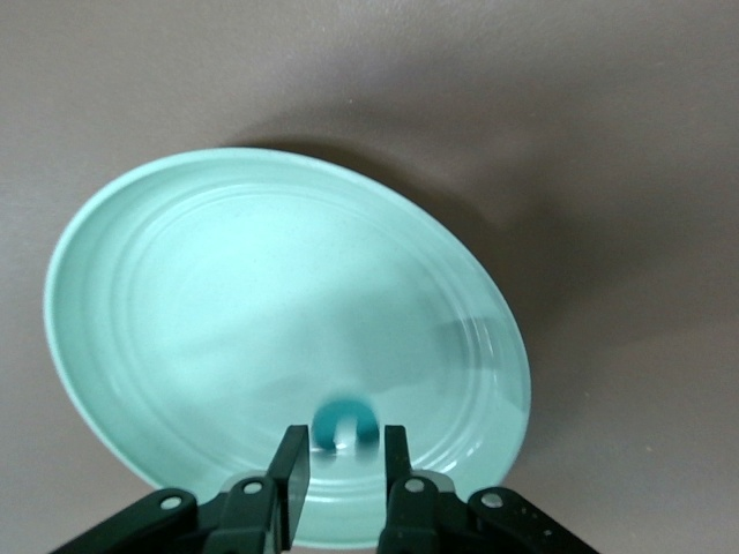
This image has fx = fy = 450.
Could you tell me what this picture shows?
A black two-fingered gripper reaches over a pale mint-green dish on a plain greyish-brown surface, with a small curved teal shape near its fingertips.

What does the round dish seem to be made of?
Glossy plastic or glazed ceramic

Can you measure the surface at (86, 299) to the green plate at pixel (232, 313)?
approximately 6.1 cm

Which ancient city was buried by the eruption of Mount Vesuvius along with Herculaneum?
Pompeii was buried along with Herculaneum in AD 79.

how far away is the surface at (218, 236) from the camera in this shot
approximately 17.0 cm

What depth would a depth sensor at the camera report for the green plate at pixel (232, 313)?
approximately 18.7 cm

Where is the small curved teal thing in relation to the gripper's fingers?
The curved teal thing is between the tips of the two black gripper fingers.

